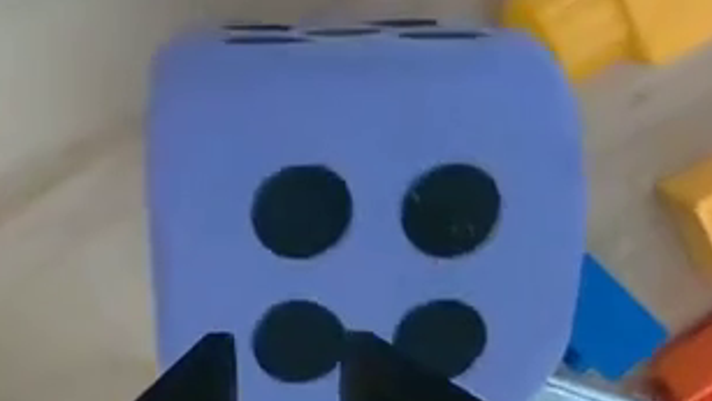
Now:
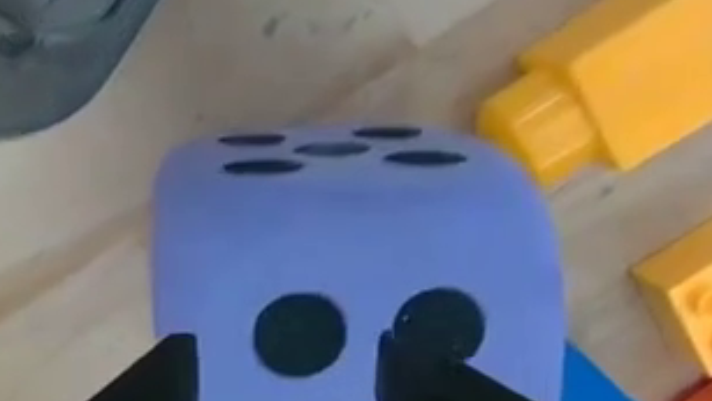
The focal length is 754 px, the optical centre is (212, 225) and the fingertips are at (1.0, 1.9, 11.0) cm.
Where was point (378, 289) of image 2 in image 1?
[386, 163]
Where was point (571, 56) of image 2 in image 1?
out of view
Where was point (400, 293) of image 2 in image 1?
[409, 168]
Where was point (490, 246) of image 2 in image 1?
[509, 125]
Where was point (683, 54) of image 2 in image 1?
out of view
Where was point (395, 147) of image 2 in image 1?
[410, 30]
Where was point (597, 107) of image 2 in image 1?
out of view
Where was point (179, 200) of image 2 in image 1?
[177, 77]
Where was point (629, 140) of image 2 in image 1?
[665, 32]
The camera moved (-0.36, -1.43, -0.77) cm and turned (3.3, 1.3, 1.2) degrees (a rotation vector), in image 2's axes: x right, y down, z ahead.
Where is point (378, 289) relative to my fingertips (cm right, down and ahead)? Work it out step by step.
Same point in image 1: (386, 163)
Lens distortion: small
With the camera's turn undone = (386, 163) rotated by (-3.3, -1.3, -1.2) degrees = (367, 203)
Shift in y = 203 - 289 = -86 px
Pixels from centre = 203 - 225 = -22 px
Depth = (focal length * move down - pixels from centre * move ahead) / shift = (754 * (-1.43) - (-22) * (-0.77)) / (-86) = (-1078.22 - 16.94) / (-86) = -1095.16 / (-86) = 12.7 cm
Right of the camera = (x - centre x) * depth / focal length = (378 - 212) * 12.7 / 754 = 2.8 cm
Down from the camera = (y - centre y) * depth / focal length = (289 - 225) * 12.7 / 754 = 1.1 cm
Offset = (right, down, depth) - fingertips = (2.8, 1.1, 12.7) - (1.0, 1.9, 11.0) = (1.8, -0.8, 1.7) cm
Between the fingers? no
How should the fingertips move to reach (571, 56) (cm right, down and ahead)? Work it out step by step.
Same point in image 1: out of view, so can't triangulate
Depth by eye ~ 17.3 cm
Right of the camera = (x - centre x) * depth / focal length = (571 - 212) * 17.3 / 754 = 8.2 cm
Down from the camera = (y - centre y) * depth / focal length = (56 - 225) * 17.3 / 754 = -3.9 cm
Offset = (right, down, depth) - fingertips = (8.2, -3.9, 17.3) - (1.0, 1.9, 11.0) = (7.2, -5.8, 6.3) cm
Between the fingers? no
